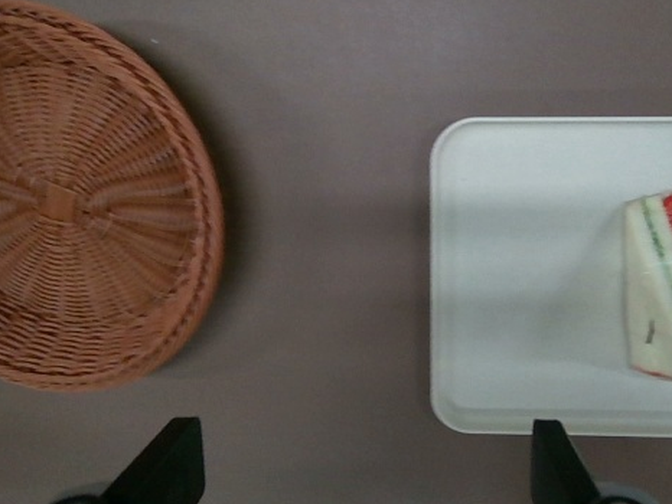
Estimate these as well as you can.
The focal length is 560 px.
lateral offset of the reddish-brown wicker basket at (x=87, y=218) from the gripper fingers? -> Left 24.8 cm.
How far does the TCP still need to travel forward to reach the level of the reddish-brown wicker basket? -> 29.4 cm.
which way in the cam pic up or down so the jaws face the reddish-brown wicker basket -> Up.
